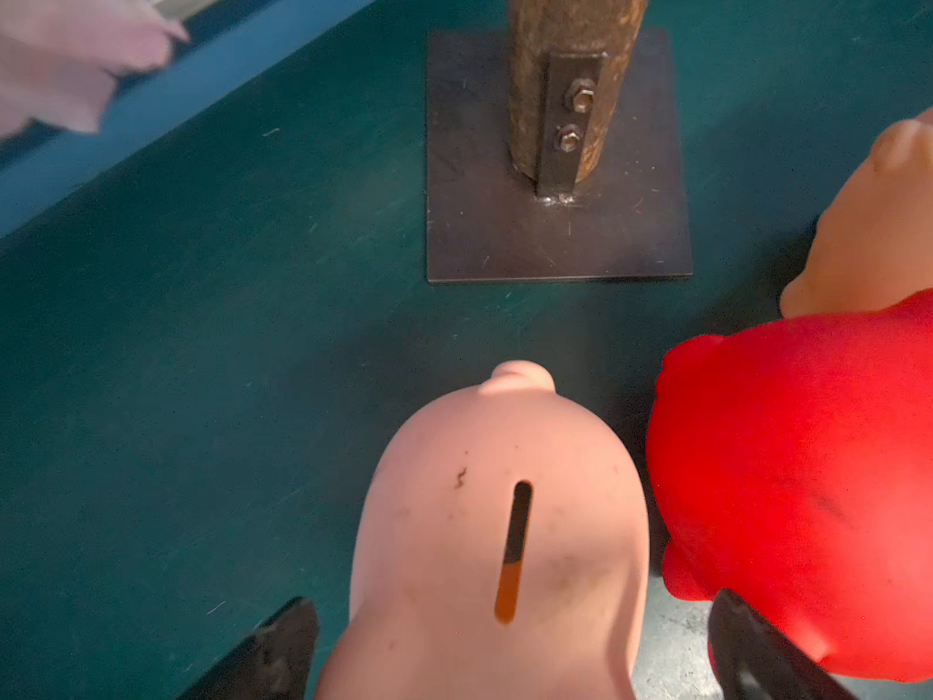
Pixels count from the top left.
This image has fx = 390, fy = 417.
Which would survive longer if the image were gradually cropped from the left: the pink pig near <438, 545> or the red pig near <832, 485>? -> The red pig
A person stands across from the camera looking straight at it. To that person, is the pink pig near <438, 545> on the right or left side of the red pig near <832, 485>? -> Right
